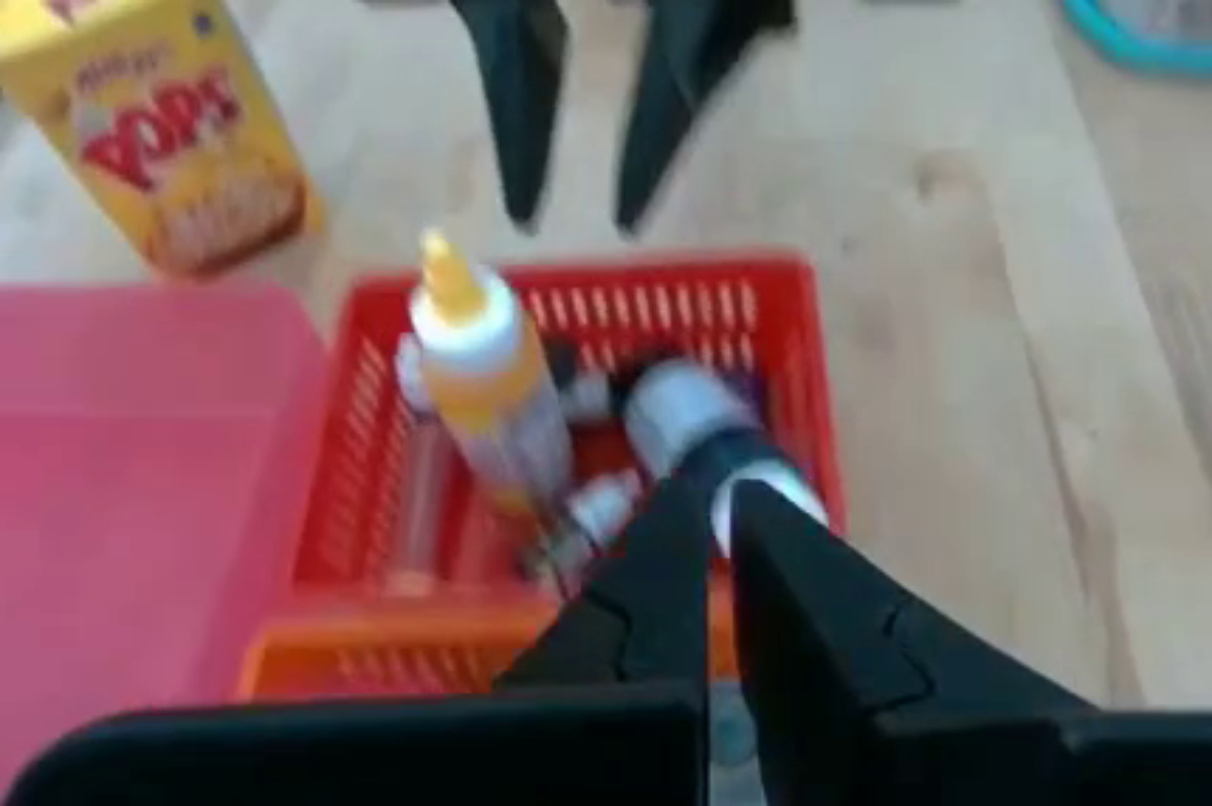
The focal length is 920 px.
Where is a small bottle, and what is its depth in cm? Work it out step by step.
Location: (486, 367)
Edges: (427, 391), (542, 352)
Size in pixels = √((542 - 427)² + (391 - 352)²) = 121 px
True size ≈ 3.3 cm
Distance = focal length × true size / size in pixels = 920 × 3.3 / 121 = 25.1 cm
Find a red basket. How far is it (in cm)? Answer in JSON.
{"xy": [728, 305], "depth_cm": 30.4}
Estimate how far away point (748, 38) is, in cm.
23.8
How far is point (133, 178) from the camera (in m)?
0.333
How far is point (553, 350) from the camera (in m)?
0.307
